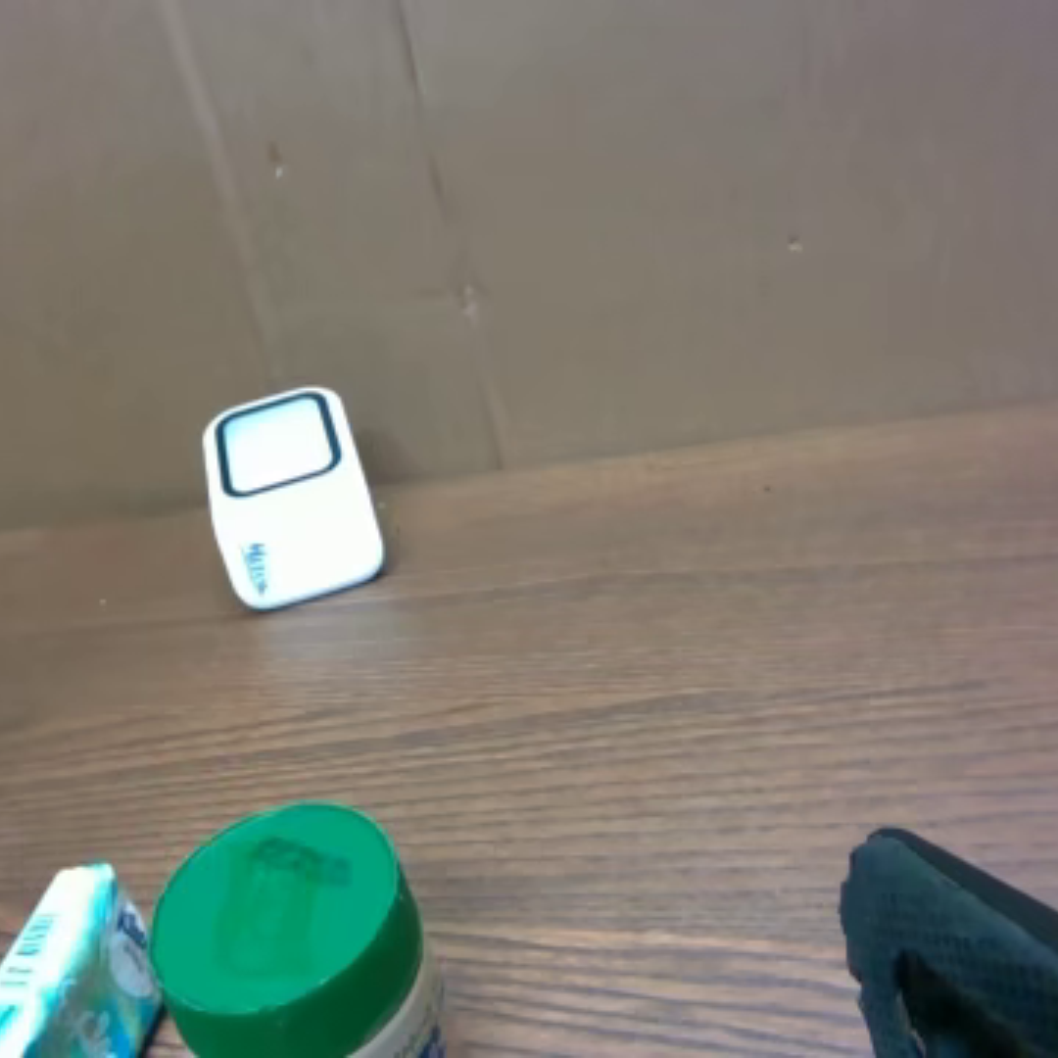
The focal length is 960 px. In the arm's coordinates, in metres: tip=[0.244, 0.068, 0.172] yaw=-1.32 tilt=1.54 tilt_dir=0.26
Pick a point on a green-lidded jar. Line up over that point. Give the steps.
Green-lidded jar: at (292, 956)
Where the gripper would land: below the image
Gap right in the image ≈ -0.051 m
Gap up in the image ≈ 0.083 m
Image right, in the arm's axes = (cos(yaw), sin(yaw)) = (cos(-1.32), sin(-1.32)) = (0.248, -0.969)
Image up, in the arm's axes = (-sin(yaw), cos(yaw)) = (0.969, 0.248)
Move = gap right × image right + gap up × image up = -0.051 × (0.248, -0.969) + 0.083 × (0.969, 0.248) = (0.068, 0.070) m
Target = tip + move = (0.244, 0.068) + (0.068, 0.070) = (0.312, 0.138) m
Length of the move = √(0.068² + 0.070²) = 0.098 m
Already lined up (within 0.02 m)? 0.098 ≥ 0.02, so no
